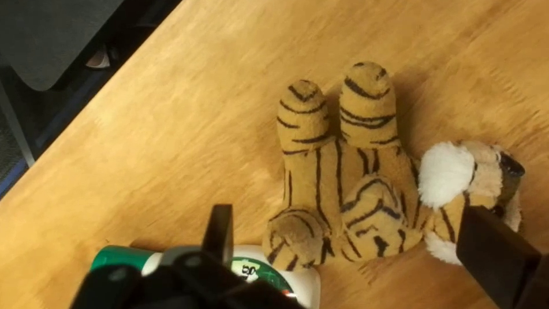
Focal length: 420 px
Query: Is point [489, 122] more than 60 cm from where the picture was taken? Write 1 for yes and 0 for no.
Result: 0
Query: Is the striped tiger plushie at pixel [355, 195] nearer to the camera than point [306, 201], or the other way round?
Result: The striped tiger plushie at pixel [355, 195] sits closer.
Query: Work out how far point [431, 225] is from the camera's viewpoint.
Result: 21.0 cm from the camera.
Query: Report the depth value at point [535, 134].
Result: 23.6 cm.
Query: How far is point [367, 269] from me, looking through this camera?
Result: Approximately 26.1 cm.
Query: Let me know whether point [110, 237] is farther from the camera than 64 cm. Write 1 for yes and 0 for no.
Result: 0
